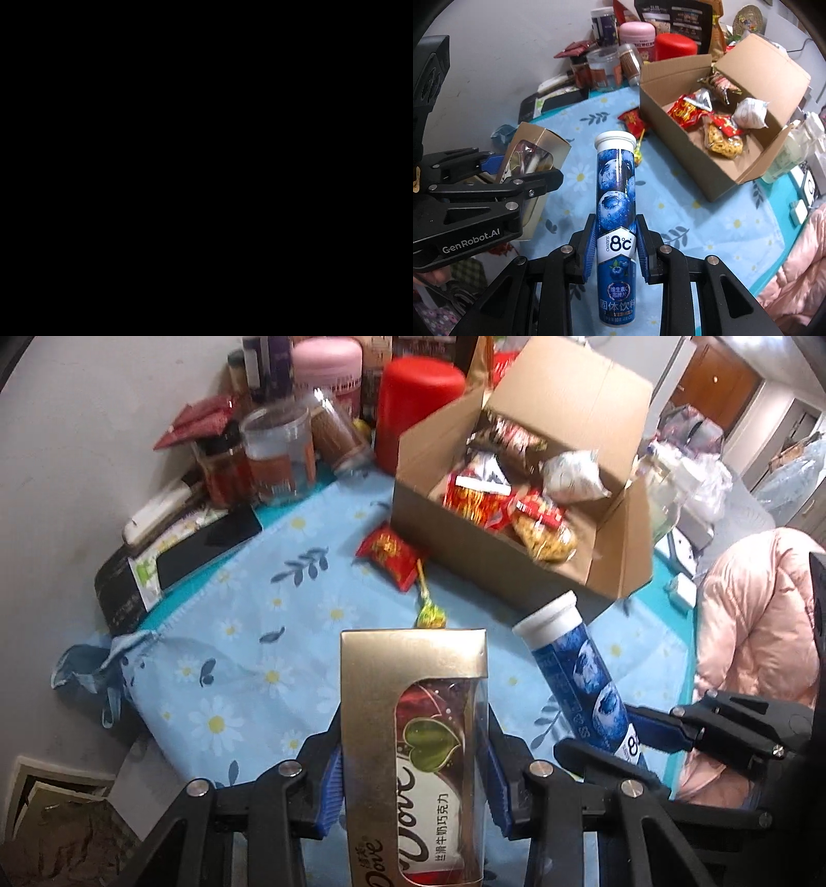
From where the picture was taken, the open cardboard box at (674, 129) is about 224 millimeters away.
In camera coordinates, the blue tube at (616, 206) has a depth of 95 millimeters.
The camera's distance to the spot at (564, 92) comes out to 411 millimeters.
In the depth comparison of the spot at (549, 232) and the spot at (564, 165), the closer one is the spot at (549, 232).
The camera sees the spot at (610, 274) at a depth of 84 millimeters.
